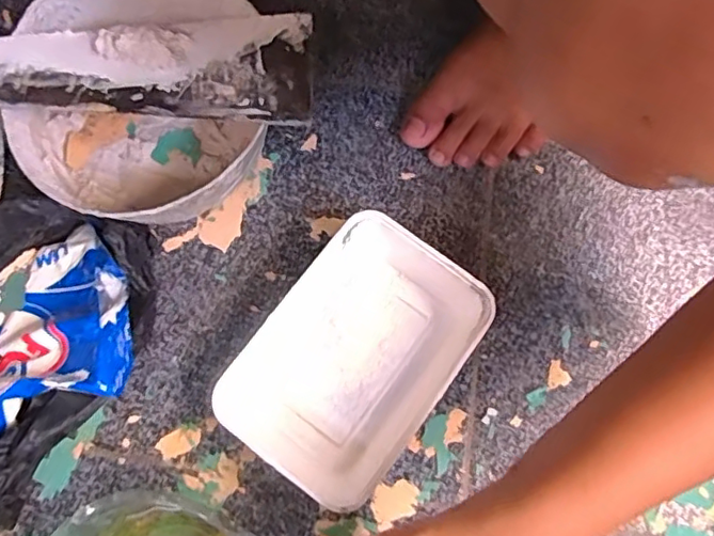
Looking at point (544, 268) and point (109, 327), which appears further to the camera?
point (544, 268)

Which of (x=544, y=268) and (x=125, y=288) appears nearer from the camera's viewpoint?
(x=125, y=288)

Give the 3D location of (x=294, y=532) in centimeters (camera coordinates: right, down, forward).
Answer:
(-4.1, 17.3, 40.6)

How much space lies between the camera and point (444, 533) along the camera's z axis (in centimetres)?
27.2

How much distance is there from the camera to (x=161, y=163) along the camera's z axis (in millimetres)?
459

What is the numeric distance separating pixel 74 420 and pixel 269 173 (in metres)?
0.217

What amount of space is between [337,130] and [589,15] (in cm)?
35.4

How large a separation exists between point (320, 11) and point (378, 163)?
5.72 inches

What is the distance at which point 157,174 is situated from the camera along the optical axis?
45.7cm

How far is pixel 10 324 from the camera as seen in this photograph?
1.331ft

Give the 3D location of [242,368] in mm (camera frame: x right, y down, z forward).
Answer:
(-73, 64, 390)

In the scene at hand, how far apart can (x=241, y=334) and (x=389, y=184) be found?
6.18 inches

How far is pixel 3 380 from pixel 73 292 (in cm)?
6.9

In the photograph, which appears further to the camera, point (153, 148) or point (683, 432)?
point (153, 148)

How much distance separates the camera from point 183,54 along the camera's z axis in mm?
403

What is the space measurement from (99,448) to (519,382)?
29.1 centimetres

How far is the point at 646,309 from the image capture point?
448 millimetres

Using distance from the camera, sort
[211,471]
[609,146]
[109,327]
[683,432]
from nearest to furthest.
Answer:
1. [609,146]
2. [683,432]
3. [109,327]
4. [211,471]

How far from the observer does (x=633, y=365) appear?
0.306m

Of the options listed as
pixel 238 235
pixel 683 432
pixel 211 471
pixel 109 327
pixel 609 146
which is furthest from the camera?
pixel 238 235

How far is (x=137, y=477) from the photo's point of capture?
410 millimetres

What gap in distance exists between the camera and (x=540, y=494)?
0.871 feet

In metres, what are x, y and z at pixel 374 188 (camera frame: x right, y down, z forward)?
(0.013, -0.061, 0.467)
